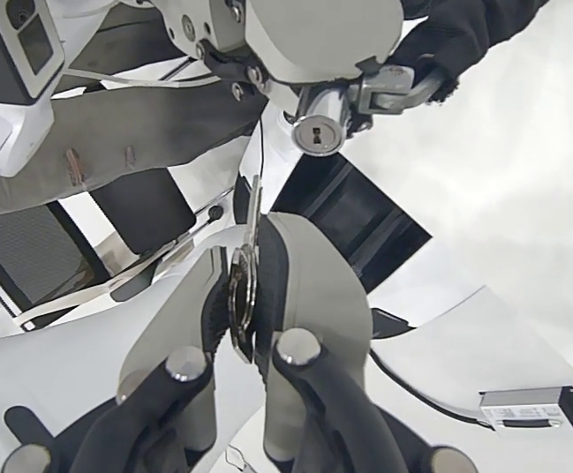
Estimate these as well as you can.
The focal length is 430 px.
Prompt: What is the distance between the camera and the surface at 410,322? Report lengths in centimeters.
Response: 101.5 cm

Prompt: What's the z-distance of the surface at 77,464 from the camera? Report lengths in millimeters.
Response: 64 mm

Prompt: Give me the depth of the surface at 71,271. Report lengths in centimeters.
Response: 137.1 cm

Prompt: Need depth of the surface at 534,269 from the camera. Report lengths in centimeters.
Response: 45.5 cm

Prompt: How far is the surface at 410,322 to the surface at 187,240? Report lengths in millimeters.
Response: 630 mm

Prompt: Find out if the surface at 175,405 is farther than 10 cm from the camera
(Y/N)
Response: N

